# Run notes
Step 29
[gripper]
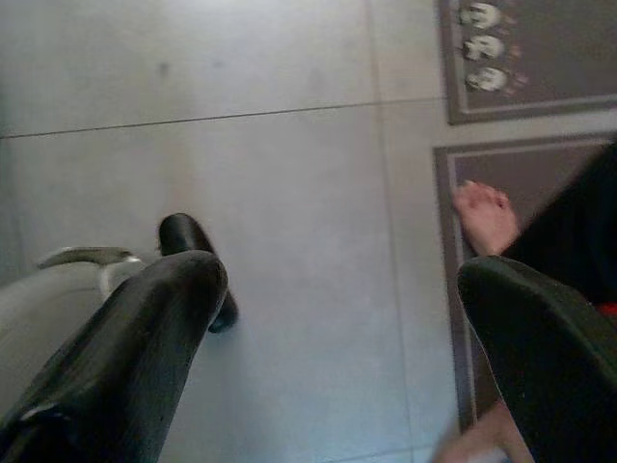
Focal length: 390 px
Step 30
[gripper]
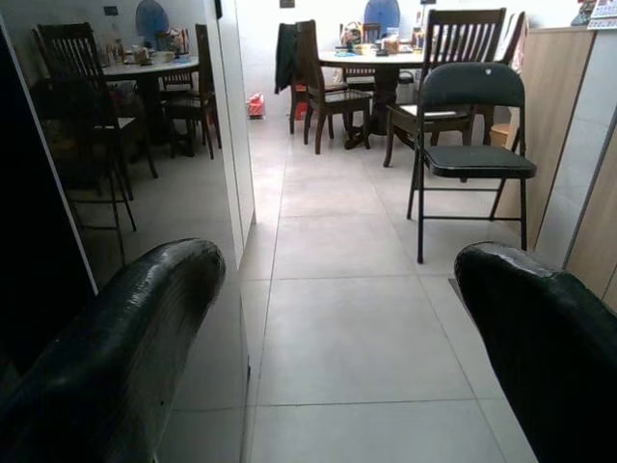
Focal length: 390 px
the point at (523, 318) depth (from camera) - 8 cm
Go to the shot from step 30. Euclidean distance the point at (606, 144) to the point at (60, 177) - 149 cm
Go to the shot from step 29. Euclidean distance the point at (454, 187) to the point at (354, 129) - 18 cm
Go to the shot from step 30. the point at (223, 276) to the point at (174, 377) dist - 3 cm
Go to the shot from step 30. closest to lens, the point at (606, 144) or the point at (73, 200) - The point at (73, 200)
